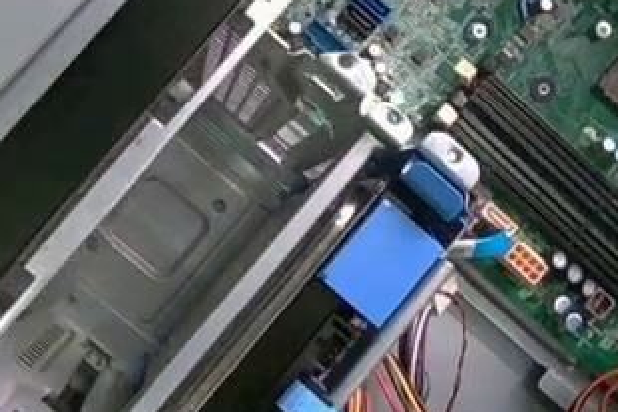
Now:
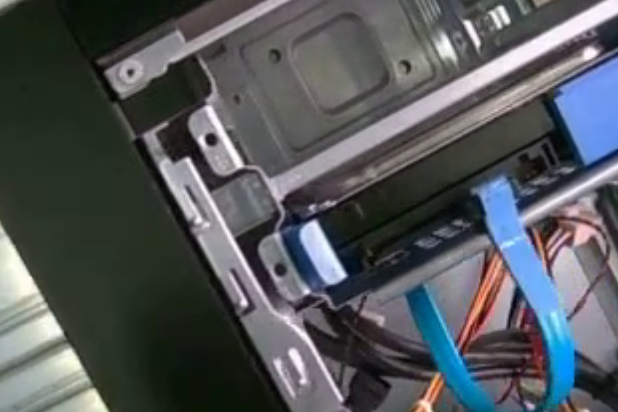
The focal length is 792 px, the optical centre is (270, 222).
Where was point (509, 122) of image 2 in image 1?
[289, 318]
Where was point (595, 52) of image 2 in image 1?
[349, 213]
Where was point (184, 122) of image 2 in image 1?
out of view
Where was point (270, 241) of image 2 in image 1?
out of view
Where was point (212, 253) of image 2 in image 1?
out of view
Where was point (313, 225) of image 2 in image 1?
out of view
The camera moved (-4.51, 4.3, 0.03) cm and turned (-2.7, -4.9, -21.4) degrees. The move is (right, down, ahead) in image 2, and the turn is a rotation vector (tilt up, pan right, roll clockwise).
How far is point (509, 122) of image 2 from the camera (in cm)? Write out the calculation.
Match in image 1: (289, 318)
Lens distortion: small
Corrected for the turn = (289, 318) rotated by (2.7, 4.9, 21.4) degrees = (326, 294)
Parallax in x = 326 − 509 = -183 px
Pixels from centre = 326 − 270 = 56 px
Depth = (focal length × move right − pixels from centre × move ahead) ÷ parallax = (792 × (-4.51) − 56 × 0.03) ÷ (-183) = (-3571.92 − 1.68) ÷ (-183) = -3573.6 ÷ (-183) = 19.5 cm
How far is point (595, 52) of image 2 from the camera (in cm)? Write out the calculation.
Match in image 1: (349, 213)
Lens distortion: small
Corrected for the turn = (349, 213) rotated by (2.7, 4.9, 21.4) degrees = (421, 219)
Parallax in x = 421 − 595 = -174 px
Pixels from centre = 421 − 270 = 151 px
Depth = (focal length × move right − pixels from centre × move ahead) ÷ parallax = (792 × (-4.51) − 151 × 0.03) ÷ (-174) = (-3571.92 − 4.53) ÷ (-174) = -3576.45 ÷ (-174) = 20.6 cm
